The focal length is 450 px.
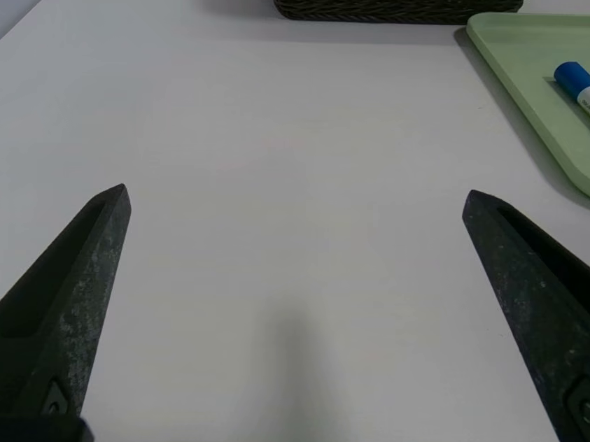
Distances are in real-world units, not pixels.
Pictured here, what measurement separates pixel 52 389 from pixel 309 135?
0.820 ft

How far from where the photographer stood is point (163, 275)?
0.213 m

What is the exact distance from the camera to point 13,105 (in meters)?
0.311

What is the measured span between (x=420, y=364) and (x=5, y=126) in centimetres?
29.7

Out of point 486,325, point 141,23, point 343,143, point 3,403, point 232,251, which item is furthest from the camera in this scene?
point 141,23

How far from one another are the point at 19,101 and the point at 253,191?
0.663 ft

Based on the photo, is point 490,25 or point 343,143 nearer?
point 343,143

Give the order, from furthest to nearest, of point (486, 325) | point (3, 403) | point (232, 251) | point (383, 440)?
1. point (232, 251)
2. point (486, 325)
3. point (383, 440)
4. point (3, 403)

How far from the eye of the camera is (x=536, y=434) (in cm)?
17.4

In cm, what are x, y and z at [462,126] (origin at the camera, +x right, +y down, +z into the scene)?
(11.4, -6.5, 31.8)

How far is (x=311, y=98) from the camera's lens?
33.6 centimetres

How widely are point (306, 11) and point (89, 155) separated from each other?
0.862ft

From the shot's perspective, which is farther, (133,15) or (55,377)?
(133,15)

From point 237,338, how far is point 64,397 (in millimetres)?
119

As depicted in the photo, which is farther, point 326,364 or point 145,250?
point 145,250

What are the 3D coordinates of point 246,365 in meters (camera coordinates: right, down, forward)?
(-0.020, 0.059, 0.184)

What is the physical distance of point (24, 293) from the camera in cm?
8.0

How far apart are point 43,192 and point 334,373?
18.9 cm

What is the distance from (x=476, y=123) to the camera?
32.3 centimetres

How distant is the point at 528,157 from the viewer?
0.298 metres

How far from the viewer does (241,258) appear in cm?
22.4

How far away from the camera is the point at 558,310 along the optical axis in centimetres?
8.9

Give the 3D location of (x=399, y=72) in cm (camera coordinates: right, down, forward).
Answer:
(8.4, -12.1, 37.0)
